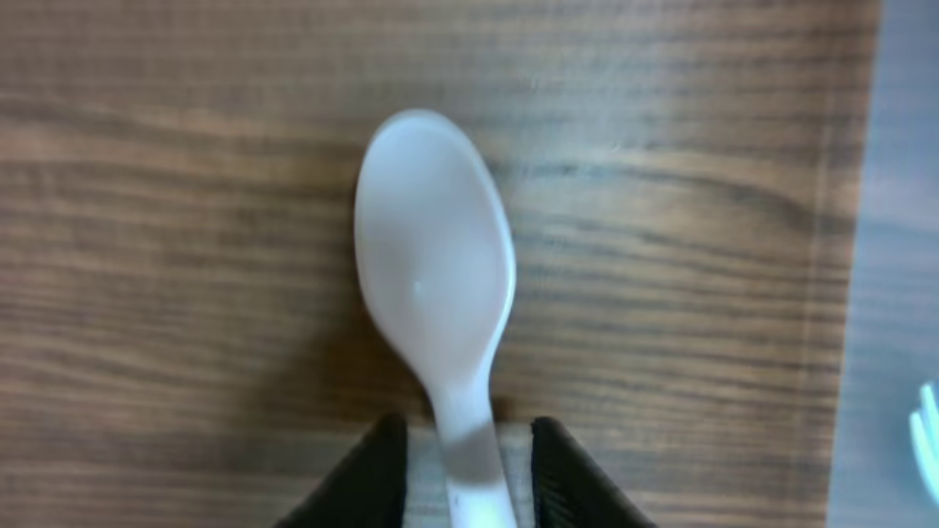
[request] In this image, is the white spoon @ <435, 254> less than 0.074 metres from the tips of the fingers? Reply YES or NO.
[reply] YES.
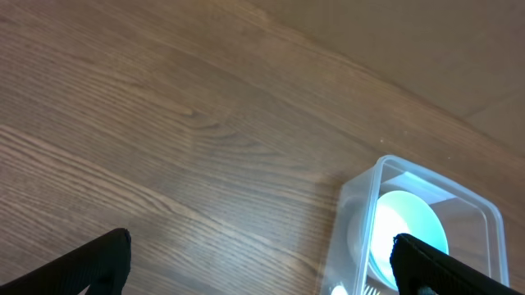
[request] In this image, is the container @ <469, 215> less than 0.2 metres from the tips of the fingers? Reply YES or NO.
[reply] NO.
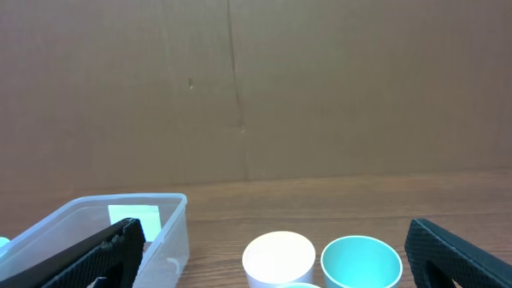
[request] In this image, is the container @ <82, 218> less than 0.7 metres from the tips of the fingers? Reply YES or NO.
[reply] YES.
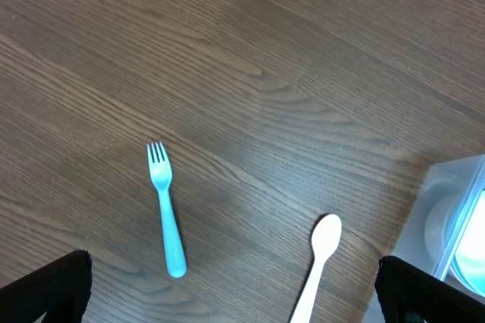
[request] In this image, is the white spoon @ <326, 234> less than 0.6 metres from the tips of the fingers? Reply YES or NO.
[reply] YES.
